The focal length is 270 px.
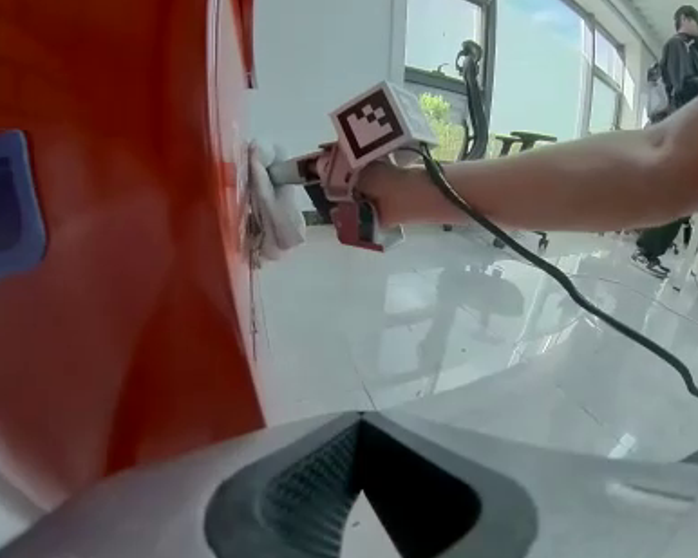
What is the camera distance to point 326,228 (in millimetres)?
1581

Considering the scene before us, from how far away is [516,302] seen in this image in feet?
2.739

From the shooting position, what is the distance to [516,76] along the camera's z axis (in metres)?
1.877

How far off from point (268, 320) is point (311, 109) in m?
1.238

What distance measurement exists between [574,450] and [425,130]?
21.73 inches

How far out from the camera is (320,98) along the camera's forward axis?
1348 millimetres

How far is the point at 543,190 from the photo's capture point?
0.205m

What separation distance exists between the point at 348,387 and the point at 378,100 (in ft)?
1.540

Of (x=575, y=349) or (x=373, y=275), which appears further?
(x=373, y=275)

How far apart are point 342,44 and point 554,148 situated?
63.10 inches

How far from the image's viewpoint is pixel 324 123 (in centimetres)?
141.4

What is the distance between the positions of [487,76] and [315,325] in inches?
94.98

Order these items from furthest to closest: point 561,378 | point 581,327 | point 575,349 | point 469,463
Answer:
point 581,327, point 575,349, point 561,378, point 469,463

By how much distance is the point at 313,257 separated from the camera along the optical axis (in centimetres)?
115.3

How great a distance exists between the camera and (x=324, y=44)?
4.008ft

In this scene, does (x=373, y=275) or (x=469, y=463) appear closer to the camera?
(x=469, y=463)

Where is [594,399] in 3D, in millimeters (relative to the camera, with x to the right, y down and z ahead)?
(522, 262, 436)

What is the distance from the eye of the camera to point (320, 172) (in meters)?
0.279

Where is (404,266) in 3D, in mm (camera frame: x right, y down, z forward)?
(223, -51, 1091)

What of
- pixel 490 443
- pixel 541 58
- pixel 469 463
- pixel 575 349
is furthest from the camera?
pixel 541 58

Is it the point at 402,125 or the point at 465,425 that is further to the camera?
the point at 465,425

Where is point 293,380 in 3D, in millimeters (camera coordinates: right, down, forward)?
(-109, 199, 515)

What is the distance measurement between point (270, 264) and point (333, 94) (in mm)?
1045
